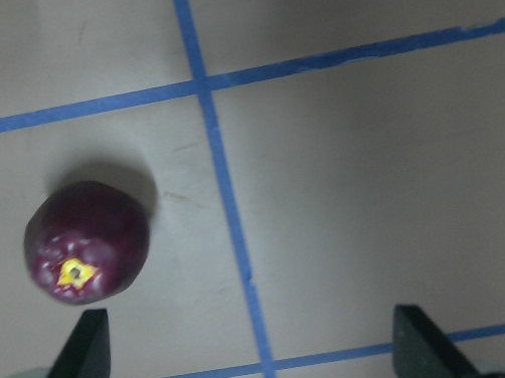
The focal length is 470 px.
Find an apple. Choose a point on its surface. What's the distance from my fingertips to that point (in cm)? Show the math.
Where the fingertips would meet: pixel (248, 316), depth ≈ 16.0 cm
Apple: pixel (87, 233), depth ≈ 27.8 cm
Ahead = object depth - fingertip depth = 27.8 - 16.0 = 11.8 cm
Right of the fingertips ≈ -8.7 cm
Down from the fingertips ≈ -0.7 cm
Straight-line distance = √(ahead² + right² + down²) = √(11.8² + (-8.7)² + (-0.7)²) = 14.7 cm
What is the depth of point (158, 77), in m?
0.32
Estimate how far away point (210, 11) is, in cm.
30.3
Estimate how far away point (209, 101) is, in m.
0.32
